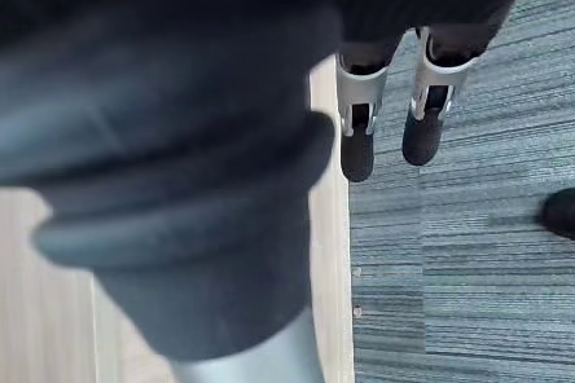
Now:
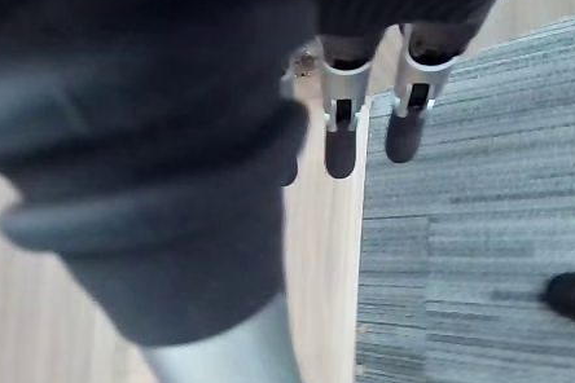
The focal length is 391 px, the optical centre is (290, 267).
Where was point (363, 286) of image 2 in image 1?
[356, 229]
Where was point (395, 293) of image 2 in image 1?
[387, 230]
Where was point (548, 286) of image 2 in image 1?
[543, 206]
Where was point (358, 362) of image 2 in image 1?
[355, 306]
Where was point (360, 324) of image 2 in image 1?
[356, 267]
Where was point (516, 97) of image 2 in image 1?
hidden
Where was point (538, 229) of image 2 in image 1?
[530, 148]
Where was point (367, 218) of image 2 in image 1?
hidden
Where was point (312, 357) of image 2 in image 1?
hidden
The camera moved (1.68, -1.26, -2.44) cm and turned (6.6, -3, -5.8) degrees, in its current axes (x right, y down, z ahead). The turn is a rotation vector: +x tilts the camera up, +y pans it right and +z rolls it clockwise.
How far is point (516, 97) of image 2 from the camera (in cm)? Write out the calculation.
In image 1: hidden, so can't triangulate
Depth ≈ 58.0 cm
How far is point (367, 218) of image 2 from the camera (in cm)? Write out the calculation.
In image 1: hidden, so can't triangulate
Depth ≈ 69.2 cm
